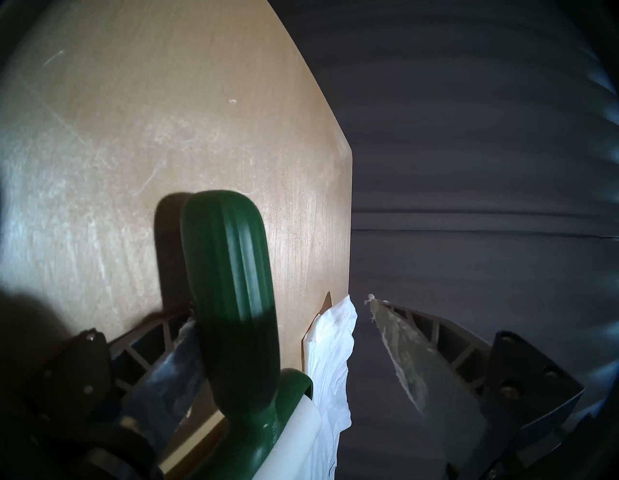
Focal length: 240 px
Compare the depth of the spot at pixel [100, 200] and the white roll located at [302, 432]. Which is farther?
The more distant is the white roll located at [302, 432].
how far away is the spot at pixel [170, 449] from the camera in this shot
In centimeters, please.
Close to 8.1 centimeters.
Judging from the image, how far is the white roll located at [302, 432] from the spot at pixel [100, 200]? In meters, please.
Roughly 0.143 meters in a straight line.
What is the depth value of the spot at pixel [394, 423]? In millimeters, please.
I'd estimate 947 millimeters.
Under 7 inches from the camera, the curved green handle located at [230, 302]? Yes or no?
yes
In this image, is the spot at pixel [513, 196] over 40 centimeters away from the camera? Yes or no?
yes
